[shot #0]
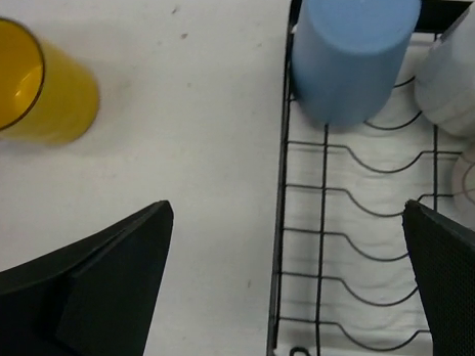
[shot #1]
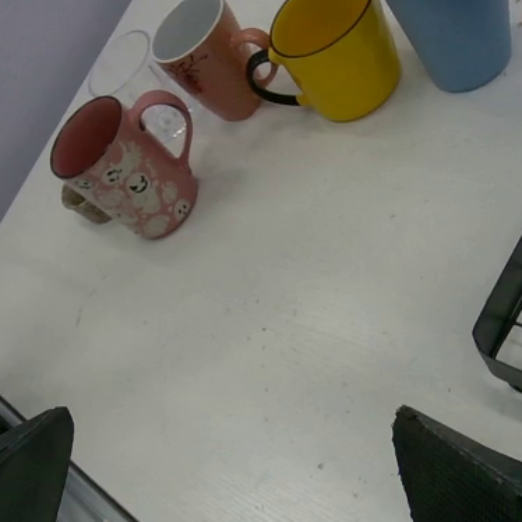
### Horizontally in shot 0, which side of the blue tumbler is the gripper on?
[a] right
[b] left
b

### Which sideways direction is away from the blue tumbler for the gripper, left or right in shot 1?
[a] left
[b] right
a

